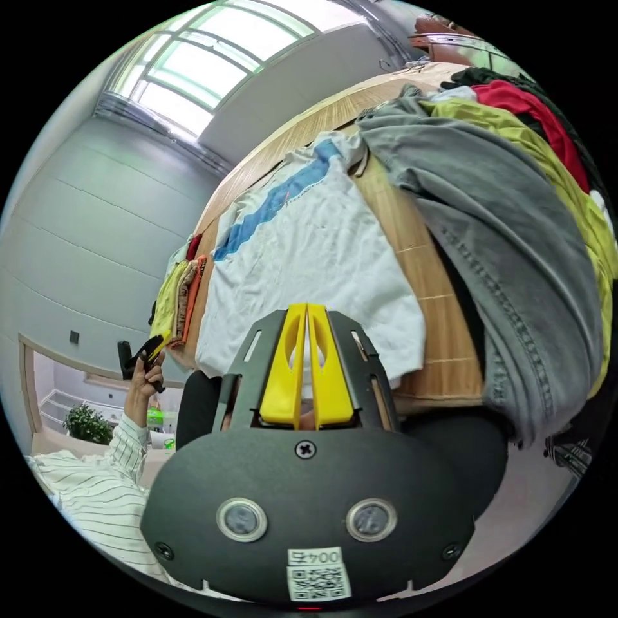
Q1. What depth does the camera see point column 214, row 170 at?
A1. 182.8cm

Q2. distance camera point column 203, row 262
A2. 76.1cm

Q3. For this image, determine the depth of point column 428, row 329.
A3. 18.8cm

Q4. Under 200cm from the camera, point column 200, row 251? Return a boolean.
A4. True

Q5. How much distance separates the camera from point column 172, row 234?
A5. 162.8cm

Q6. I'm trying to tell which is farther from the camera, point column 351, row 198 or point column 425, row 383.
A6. Point column 351, row 198

